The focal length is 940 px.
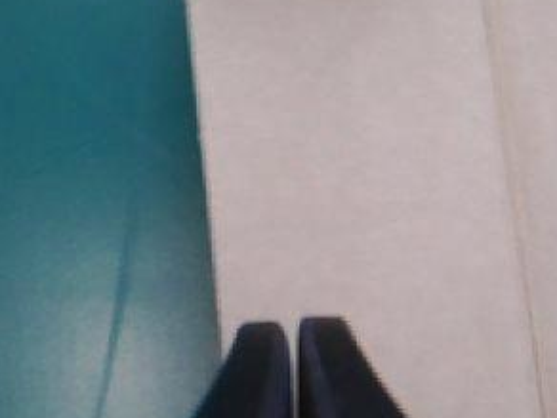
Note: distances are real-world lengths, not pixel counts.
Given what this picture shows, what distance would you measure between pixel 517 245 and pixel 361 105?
0.228ft

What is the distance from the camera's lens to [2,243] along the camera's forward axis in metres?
0.351

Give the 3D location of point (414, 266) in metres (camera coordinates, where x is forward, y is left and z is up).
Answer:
(0.317, -0.046, -0.019)

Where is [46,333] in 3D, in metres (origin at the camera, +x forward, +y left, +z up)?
(0.346, 0.084, -0.045)

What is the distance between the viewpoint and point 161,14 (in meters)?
0.342

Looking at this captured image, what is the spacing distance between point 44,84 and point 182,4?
6.0 centimetres

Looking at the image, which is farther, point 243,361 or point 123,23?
point 123,23

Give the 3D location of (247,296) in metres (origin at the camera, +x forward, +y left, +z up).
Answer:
(0.322, 0.011, -0.030)

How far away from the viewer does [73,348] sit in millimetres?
344

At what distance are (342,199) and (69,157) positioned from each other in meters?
0.103

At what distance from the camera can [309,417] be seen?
0.095 metres

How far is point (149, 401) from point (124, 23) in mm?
136

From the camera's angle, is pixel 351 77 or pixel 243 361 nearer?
pixel 243 361

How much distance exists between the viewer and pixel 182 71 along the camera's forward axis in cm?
33.9

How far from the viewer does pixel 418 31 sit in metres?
0.320

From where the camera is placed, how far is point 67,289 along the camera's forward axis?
0.345 m

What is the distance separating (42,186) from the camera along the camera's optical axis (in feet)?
1.144

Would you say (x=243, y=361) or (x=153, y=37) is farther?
(x=153, y=37)

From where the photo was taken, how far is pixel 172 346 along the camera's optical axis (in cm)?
33.6

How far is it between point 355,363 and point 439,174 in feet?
0.723

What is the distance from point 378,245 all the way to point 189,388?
0.083m
